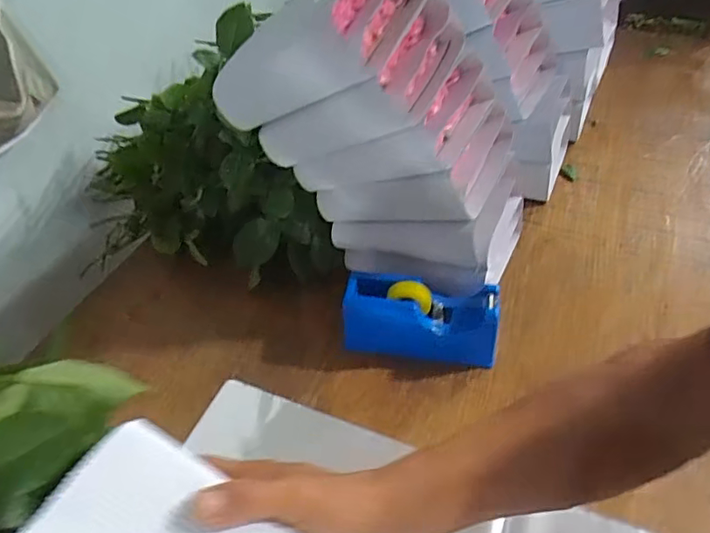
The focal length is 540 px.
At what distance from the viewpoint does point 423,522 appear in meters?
0.344

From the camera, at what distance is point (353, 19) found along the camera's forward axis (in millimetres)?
552

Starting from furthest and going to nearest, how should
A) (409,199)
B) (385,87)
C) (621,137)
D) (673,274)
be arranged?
(621,137)
(673,274)
(409,199)
(385,87)

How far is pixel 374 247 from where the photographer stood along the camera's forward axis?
0.751 meters

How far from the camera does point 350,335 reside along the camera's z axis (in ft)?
2.339

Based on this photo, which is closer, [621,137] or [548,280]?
[548,280]

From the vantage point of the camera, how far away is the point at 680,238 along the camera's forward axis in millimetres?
811

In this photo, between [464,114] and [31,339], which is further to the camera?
[31,339]

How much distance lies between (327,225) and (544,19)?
471 mm

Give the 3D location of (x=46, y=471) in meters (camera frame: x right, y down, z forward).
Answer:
(-0.168, 0.111, 0.298)

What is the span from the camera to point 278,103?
0.588m

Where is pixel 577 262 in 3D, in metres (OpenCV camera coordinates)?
(0.331, -0.006, 0.799)

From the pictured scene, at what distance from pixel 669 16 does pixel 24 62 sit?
1383 millimetres

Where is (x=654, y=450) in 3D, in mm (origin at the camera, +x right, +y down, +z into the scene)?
(202, 124, 364)

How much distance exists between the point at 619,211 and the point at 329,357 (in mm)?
524

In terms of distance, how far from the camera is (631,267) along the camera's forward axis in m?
0.785

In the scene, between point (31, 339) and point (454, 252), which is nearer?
point (454, 252)

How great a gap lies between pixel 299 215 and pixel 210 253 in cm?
17.4

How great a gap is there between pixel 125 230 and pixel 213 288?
11.69 inches

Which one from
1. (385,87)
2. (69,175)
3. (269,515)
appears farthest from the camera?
(69,175)

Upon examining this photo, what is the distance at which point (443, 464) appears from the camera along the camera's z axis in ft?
1.152

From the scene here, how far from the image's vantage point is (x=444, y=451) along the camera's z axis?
1.179 ft

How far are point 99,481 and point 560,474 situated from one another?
0.283 meters
